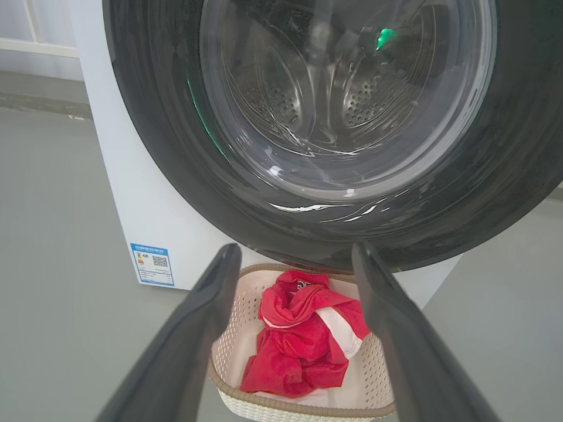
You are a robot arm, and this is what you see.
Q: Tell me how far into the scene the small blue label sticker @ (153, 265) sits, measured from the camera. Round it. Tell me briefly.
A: The small blue label sticker @ (153, 265) sits about 57 cm away.
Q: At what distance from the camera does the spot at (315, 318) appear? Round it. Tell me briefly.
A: Depth: 45 cm.
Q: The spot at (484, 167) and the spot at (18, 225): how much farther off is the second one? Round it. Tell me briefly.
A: Around 39 cm deeper.
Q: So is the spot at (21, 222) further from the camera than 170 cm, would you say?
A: No.
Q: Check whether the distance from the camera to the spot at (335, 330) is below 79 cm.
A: Yes.
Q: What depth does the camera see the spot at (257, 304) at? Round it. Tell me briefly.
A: Roughly 54 cm.
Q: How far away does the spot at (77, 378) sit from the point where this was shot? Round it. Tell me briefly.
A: Approximately 48 cm.
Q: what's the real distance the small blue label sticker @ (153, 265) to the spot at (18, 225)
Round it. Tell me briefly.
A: They're about 43 cm apart.
